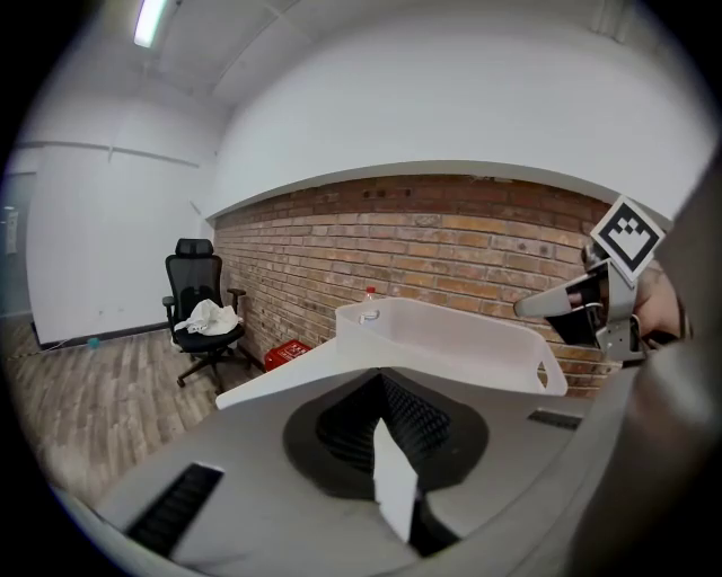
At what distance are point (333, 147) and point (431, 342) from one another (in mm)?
834

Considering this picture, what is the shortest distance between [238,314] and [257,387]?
4.799ft

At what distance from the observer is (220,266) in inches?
49.36

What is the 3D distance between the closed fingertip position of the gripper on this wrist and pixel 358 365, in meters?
0.18

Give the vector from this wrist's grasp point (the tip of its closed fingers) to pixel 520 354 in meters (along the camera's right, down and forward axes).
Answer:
(0.302, 0.094, 0.163)

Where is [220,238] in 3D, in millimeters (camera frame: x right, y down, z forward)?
(-1752, -533, 1553)

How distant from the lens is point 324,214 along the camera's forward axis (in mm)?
819

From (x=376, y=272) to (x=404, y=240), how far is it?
0.17 meters

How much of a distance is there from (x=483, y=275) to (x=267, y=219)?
51.85 inches

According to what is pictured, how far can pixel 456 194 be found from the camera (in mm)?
547

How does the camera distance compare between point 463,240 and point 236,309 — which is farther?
point 236,309

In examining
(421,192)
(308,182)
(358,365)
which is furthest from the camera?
(308,182)

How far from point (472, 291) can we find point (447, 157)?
1.493 ft

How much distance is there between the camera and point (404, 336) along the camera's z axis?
472mm

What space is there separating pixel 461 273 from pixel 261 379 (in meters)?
0.71

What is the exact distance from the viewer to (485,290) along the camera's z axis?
53.3cm

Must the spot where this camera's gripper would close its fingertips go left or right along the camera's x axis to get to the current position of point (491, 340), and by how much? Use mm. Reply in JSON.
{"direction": "right", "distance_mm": 263}

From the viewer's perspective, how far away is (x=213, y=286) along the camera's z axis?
1.20 metres

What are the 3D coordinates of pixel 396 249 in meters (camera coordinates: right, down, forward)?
(0.099, -0.139, 0.669)

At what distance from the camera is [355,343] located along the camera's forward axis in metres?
0.26

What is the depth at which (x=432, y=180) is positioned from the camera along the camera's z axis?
0.58m

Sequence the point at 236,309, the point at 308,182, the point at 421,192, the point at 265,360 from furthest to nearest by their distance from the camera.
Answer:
1. the point at 236,309
2. the point at 265,360
3. the point at 308,182
4. the point at 421,192

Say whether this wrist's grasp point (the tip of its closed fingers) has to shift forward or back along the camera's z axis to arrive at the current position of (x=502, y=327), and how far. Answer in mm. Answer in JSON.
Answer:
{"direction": "forward", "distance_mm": 203}

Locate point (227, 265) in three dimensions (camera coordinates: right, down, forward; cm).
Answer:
(-151.2, -19.8, 146.1)

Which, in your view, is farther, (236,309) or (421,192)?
(236,309)

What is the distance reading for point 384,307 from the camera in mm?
437
